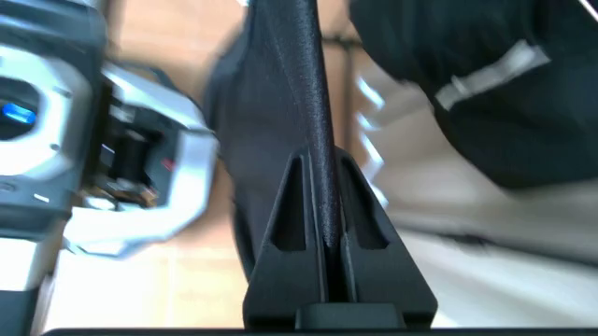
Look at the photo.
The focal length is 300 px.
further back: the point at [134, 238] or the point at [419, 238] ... the point at [419, 238]
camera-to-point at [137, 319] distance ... 43.7 in
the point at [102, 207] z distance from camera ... 35.7 in
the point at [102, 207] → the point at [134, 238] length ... 5.5 in
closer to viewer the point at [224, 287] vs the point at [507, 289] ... the point at [507, 289]
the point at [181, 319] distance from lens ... 45.0 in
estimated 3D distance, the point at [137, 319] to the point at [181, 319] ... 6.1 in
